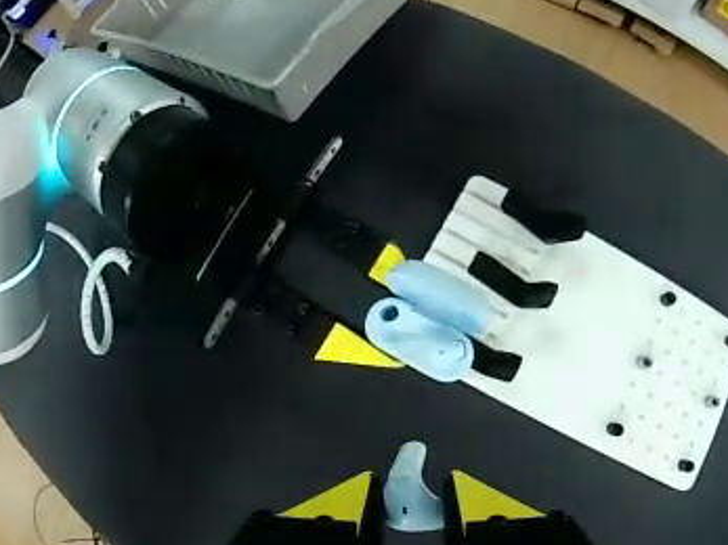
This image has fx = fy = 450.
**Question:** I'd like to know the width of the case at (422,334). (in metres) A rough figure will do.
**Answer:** Approx. 0.02 metres

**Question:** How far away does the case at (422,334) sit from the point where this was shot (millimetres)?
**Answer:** Approx. 187 millimetres

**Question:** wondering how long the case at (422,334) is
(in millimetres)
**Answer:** Approx. 51 millimetres

